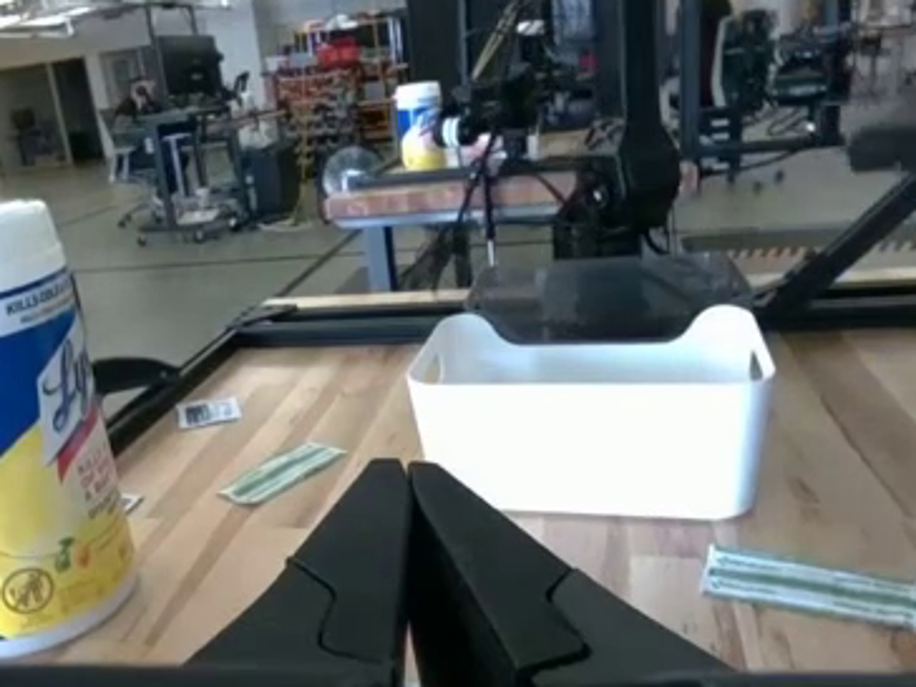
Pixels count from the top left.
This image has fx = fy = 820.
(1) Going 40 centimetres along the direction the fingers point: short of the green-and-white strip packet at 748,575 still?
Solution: No.
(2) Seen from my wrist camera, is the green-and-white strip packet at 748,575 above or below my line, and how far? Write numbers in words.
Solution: Down by seventeen centimetres.
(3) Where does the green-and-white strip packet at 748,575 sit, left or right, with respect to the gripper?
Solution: Right.
